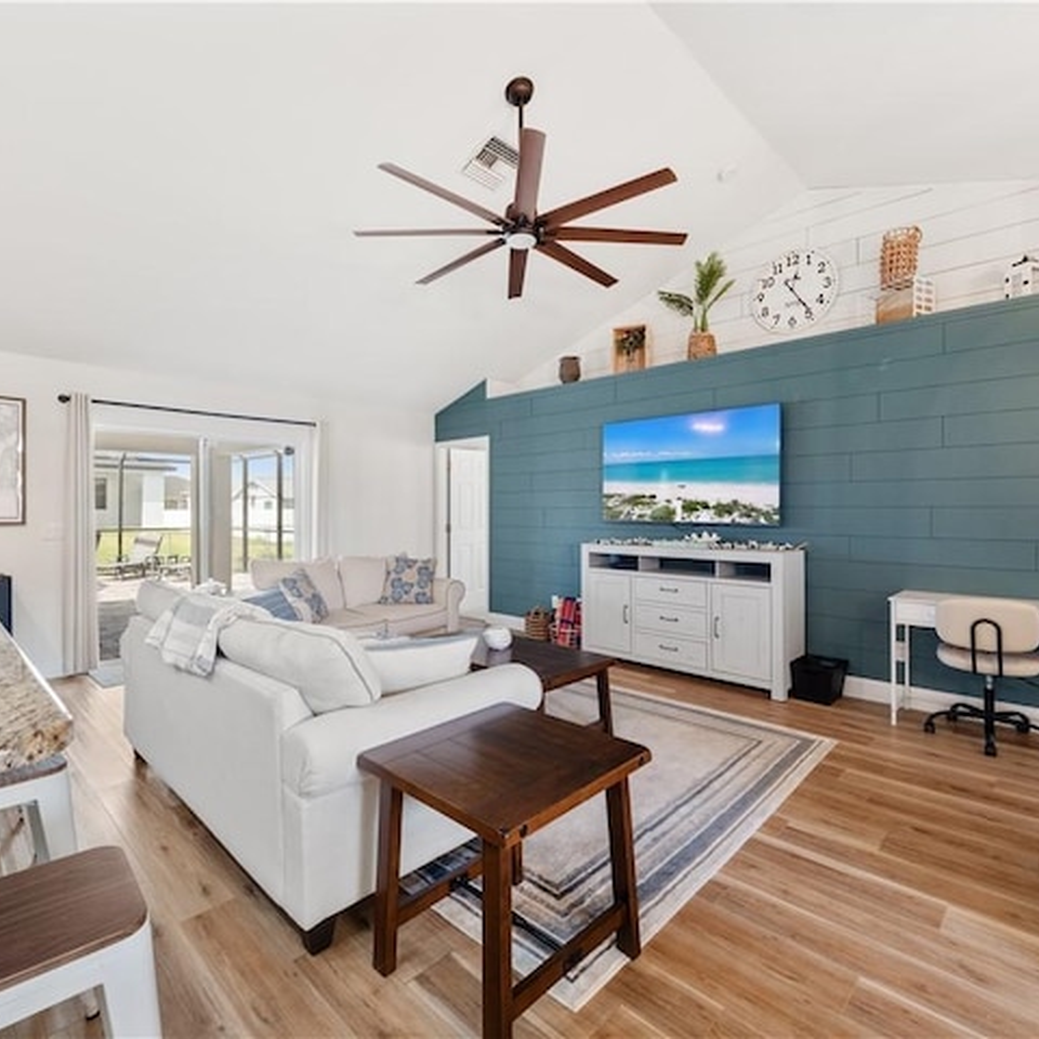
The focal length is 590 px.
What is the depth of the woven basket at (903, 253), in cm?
378.3
